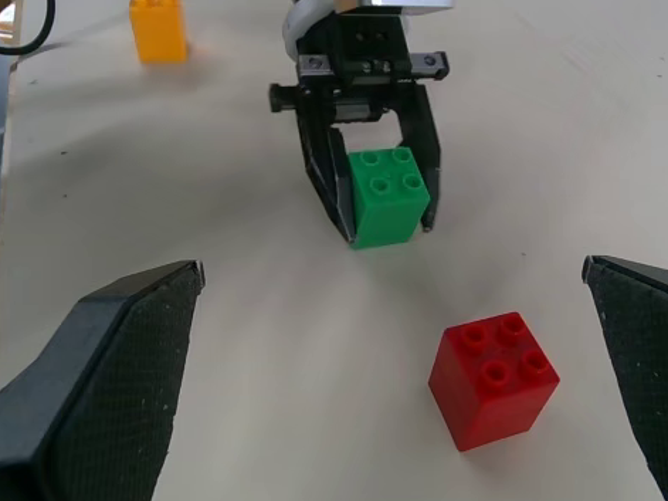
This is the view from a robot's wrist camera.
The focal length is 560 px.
Jaw opening for the green cube near (x=389, y=190)?
34 millimetres
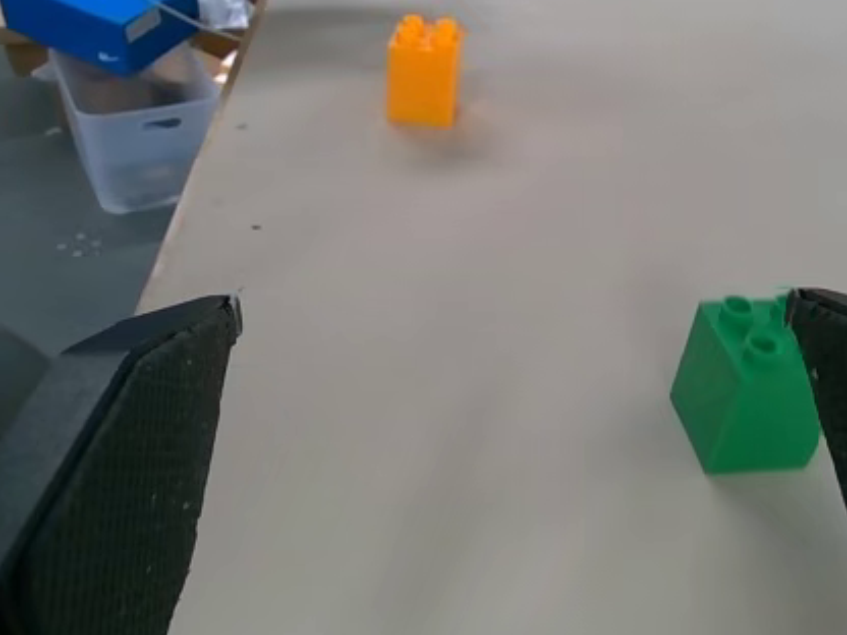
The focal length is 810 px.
Jaw opening for the orange-yellow cube near (x=422, y=51)?
32 millimetres
